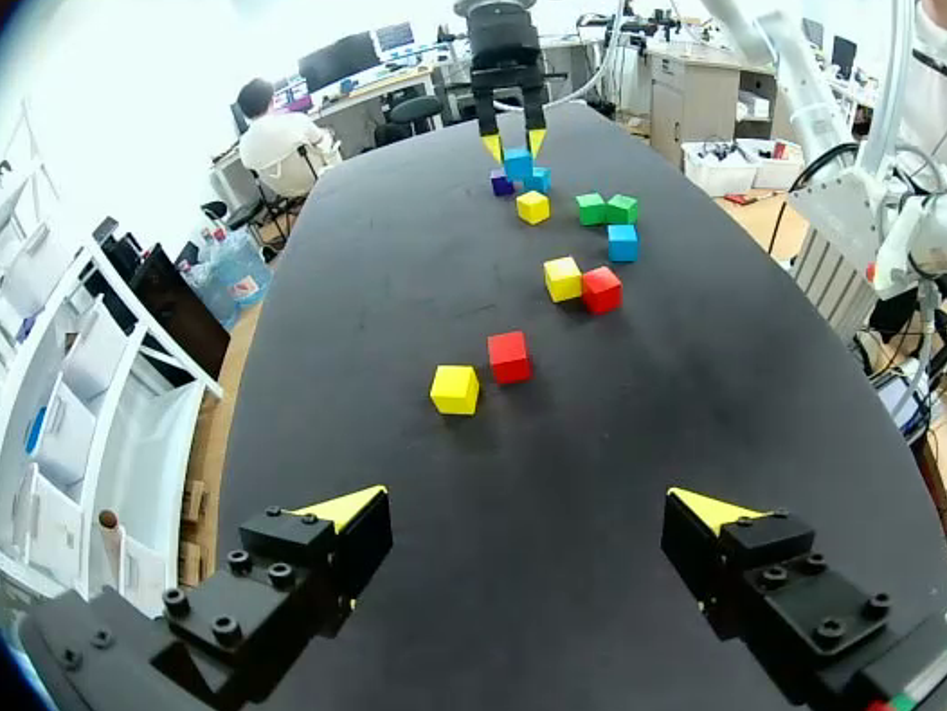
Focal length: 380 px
Q: The gripper's maximum opening is 20 mm. Is the yellow cube at (x=458, y=384) too wide to go between the fingers?
A: yes
Q: i want the yellow cube at (x=458, y=384) where the blue cube at (x=622, y=234) is. how far left/right, up/down and forward/back in camera terms? Answer in millimetres. No need to be exact. Use signs: + is right and down and forward.
A: [160, -156, 89]
Q: Camera directions only: what left/right, up/down and forward/back move takes the blue cube at (x=622, y=234) to the green cube at (x=593, y=211)? Answer in millimetres. No need to be exact. Use signs: + is right and down and forward.
A: [-21, -47, 51]
Q: how far and which way, in camera directions (left/right, up/down, forward/back), is the red cube at (x=505, y=348) from the blue cube at (x=622, y=234)? Answer in millimetres. No need to be exact. Positive means right and down and forward.
A: [-123, 126, -73]
